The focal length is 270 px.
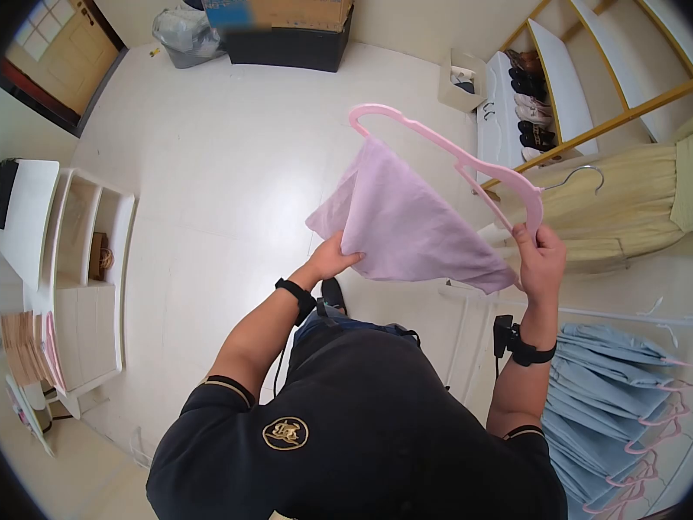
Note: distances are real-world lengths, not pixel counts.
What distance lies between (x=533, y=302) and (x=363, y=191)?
28.8 centimetres

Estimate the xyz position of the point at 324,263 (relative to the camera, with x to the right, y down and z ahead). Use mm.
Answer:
(-42, 6, 516)

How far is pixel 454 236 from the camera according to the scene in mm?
369

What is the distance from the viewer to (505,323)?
34.4cm

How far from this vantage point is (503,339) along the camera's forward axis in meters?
0.346

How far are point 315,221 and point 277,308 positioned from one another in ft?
1.081

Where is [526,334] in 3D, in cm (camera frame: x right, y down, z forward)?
(25.1, 10.6, 30.2)

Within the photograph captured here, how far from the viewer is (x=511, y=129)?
3.604 ft

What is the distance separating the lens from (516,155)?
3.500 ft

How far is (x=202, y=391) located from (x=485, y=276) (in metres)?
0.449

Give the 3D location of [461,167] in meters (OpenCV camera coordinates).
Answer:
(0.127, -0.103, 0.265)

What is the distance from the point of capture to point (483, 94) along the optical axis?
132.4cm

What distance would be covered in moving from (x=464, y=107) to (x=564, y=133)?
90.5cm

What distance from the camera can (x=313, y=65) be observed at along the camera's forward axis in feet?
4.555

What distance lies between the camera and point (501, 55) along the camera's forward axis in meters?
1.082

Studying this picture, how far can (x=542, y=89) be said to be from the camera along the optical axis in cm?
99.9

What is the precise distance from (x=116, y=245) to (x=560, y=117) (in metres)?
2.406

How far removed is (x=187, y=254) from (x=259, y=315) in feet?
3.946
